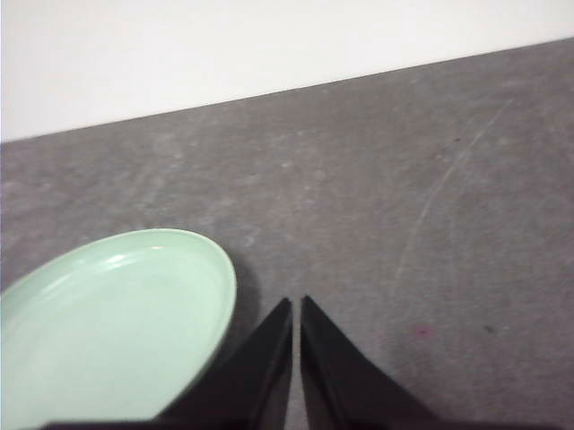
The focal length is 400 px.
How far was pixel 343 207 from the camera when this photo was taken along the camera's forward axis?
0.37 metres

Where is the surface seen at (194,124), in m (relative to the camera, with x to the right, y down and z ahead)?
(-0.159, -0.143, 0.643)

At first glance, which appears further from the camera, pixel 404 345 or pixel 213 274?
pixel 213 274

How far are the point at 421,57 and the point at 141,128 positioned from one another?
476 mm

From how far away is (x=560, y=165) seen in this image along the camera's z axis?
362 mm

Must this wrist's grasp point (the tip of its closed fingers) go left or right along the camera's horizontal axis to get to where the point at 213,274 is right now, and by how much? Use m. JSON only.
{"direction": "left", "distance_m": 0.062}

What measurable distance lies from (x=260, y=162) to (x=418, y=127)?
19.2cm

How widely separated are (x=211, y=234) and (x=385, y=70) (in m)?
0.46

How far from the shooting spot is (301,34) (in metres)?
0.65

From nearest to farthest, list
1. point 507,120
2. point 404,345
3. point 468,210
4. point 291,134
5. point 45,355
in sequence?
point 404,345 → point 45,355 → point 468,210 → point 507,120 → point 291,134

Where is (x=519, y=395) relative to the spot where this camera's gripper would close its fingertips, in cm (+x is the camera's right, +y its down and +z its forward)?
(11.2, 6.2, 8.0)

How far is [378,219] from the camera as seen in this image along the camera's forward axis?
1.133 ft

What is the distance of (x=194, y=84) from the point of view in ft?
2.27

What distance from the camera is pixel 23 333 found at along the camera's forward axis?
11.98 inches

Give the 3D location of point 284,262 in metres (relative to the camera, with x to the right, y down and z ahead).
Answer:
(-0.007, 0.039, 0.322)

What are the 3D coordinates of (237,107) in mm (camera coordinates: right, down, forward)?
(-94, -176, 671)

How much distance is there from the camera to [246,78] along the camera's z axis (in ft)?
2.25

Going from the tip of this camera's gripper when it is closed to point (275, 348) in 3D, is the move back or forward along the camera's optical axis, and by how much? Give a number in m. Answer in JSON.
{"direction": "back", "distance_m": 0.034}

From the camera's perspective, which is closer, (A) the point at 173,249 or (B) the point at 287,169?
(A) the point at 173,249

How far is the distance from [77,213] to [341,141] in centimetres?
31.7

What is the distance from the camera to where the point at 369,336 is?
24.9 centimetres

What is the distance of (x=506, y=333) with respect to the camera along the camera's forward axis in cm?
23.3

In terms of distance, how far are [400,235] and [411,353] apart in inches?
4.37

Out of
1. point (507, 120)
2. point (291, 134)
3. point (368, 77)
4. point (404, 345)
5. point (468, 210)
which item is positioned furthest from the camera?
point (368, 77)

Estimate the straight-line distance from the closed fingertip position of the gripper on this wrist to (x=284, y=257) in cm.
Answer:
20.4

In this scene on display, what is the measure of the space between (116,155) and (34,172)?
12.5 centimetres
